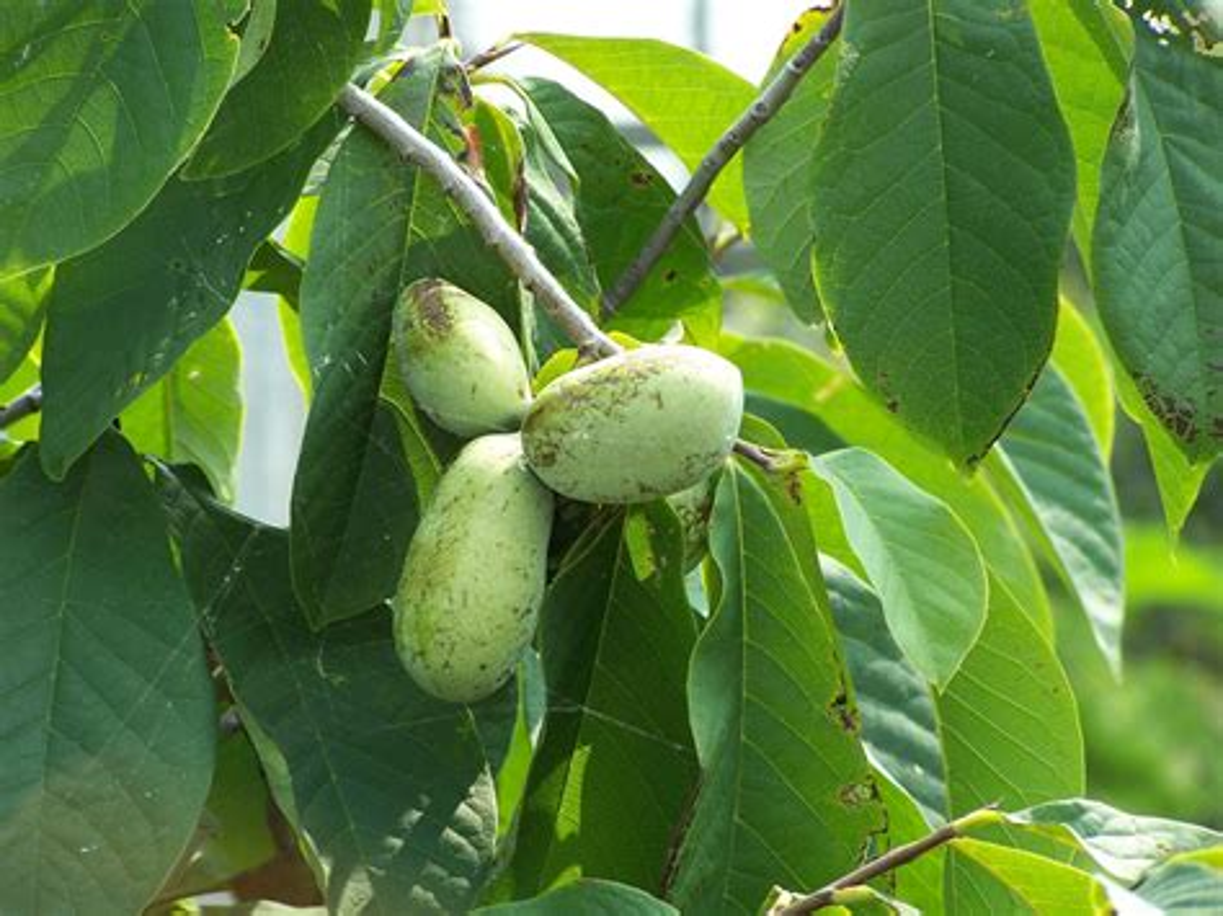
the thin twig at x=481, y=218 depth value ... 1.27 meters
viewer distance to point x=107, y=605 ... 1.31 meters
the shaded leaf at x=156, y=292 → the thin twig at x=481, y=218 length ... 0.12 meters
